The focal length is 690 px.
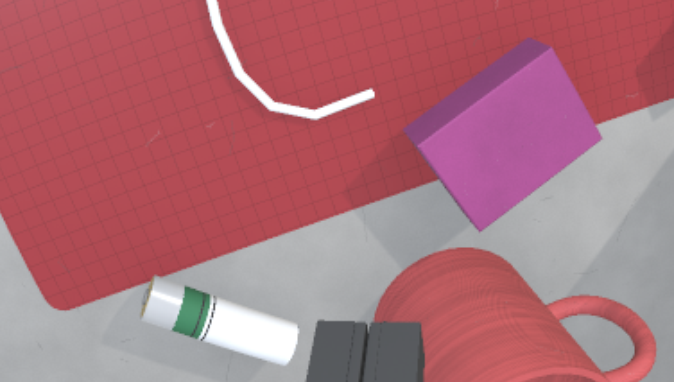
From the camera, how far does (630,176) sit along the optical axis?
0.330 meters

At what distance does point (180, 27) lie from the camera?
0.270 m

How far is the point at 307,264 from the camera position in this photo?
31.8cm

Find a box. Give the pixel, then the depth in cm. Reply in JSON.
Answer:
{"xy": [504, 131], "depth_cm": 28.0}

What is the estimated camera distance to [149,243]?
301mm

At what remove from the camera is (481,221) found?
0.966 ft

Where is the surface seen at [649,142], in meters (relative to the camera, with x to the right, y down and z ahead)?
(0.158, -0.025, 0.324)

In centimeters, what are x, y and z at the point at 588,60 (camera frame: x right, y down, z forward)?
(11.6, -6.1, 30.2)

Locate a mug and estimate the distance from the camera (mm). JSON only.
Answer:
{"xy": [499, 350], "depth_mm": 249}

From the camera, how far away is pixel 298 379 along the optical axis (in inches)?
13.42

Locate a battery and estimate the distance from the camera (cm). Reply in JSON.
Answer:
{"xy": [219, 321], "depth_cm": 29.9}

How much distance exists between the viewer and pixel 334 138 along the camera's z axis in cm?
29.7

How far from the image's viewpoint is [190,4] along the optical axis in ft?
0.876
